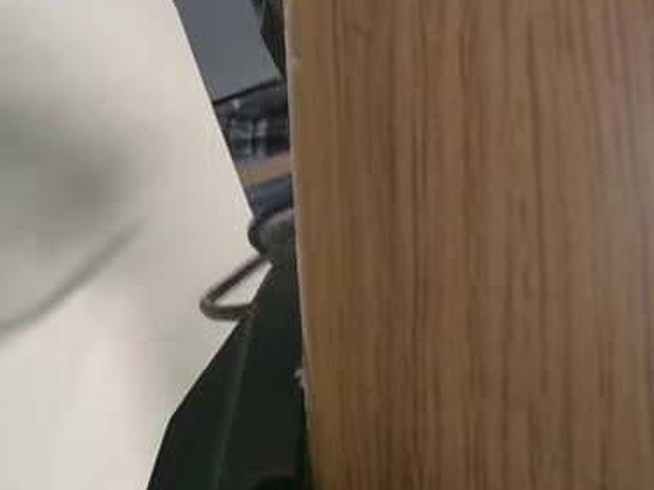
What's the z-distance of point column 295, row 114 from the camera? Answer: approximately 5.7 cm
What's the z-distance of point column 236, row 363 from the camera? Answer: approximately 7.2 cm
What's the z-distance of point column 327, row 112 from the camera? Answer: approximately 5.6 cm
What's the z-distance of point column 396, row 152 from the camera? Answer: approximately 5.5 cm
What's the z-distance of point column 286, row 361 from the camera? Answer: approximately 7.1 cm
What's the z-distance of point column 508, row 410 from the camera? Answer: approximately 5.5 cm
